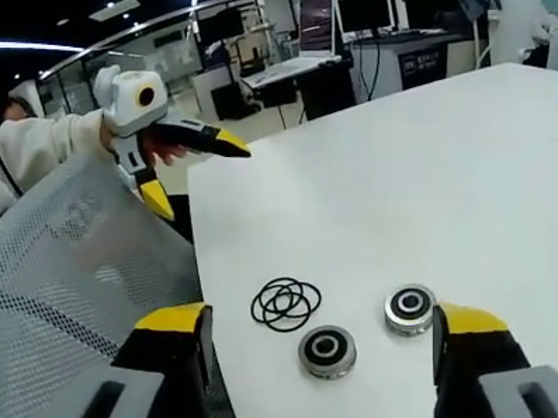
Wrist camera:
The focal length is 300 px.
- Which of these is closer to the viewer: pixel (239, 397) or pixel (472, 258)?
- Pixel (239, 397).
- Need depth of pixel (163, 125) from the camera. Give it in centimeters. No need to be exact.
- Roughly 34 cm.
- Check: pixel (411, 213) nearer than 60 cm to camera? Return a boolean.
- True
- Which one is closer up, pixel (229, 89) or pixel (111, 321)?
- Pixel (111, 321).
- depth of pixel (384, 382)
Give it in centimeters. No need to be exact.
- Roughly 18 cm.
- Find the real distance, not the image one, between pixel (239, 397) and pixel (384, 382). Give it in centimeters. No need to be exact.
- Roughly 11 cm.
